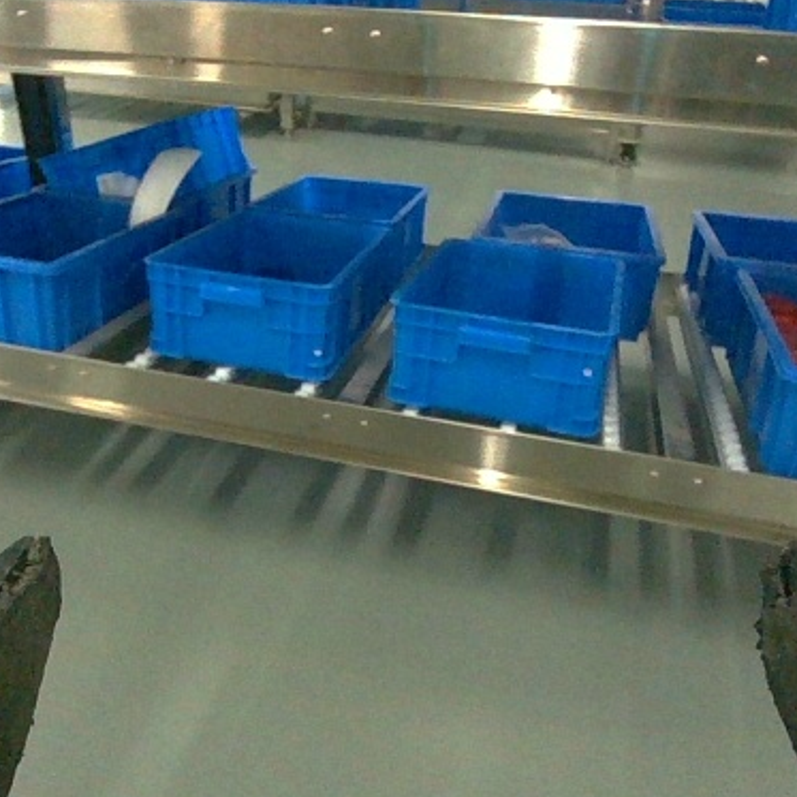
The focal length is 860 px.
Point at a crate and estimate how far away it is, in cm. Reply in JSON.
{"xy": [505, 327], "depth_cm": 119.8}
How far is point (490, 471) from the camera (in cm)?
122.8
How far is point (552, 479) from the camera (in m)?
1.208
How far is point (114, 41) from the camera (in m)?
1.068
